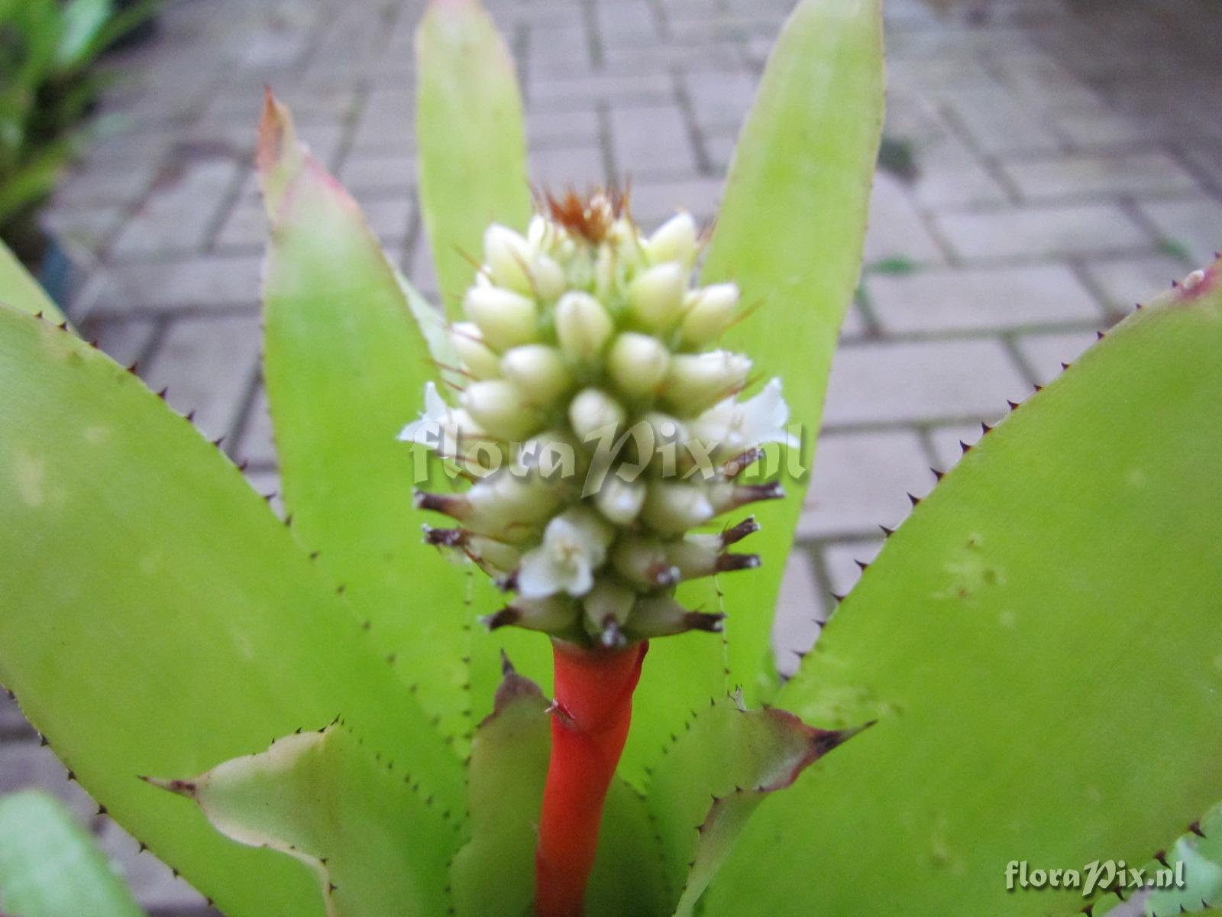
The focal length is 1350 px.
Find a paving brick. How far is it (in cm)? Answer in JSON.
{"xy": [979, 299], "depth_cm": 123.3}
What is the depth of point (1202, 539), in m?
0.340
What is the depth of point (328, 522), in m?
0.428
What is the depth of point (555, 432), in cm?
31.3
